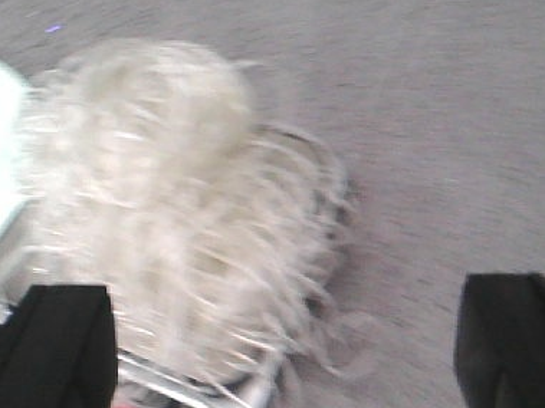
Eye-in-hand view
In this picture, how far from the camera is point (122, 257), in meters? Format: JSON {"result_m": 0.291}
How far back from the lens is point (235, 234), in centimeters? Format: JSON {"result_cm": 29.3}
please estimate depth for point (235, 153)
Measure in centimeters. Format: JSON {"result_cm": 30.7}
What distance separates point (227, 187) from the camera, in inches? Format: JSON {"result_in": 11.7}
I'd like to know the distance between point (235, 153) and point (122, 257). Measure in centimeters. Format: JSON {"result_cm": 6.5}
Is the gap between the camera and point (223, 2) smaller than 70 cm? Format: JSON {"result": true}
